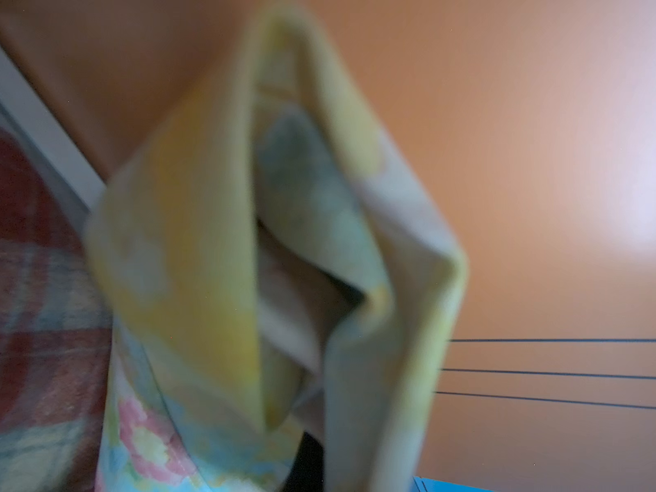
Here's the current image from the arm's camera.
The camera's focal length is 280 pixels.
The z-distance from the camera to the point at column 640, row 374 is 7.4 inches.
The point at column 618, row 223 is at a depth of 5.5 inches.
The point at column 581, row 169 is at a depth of 5.2 inches.
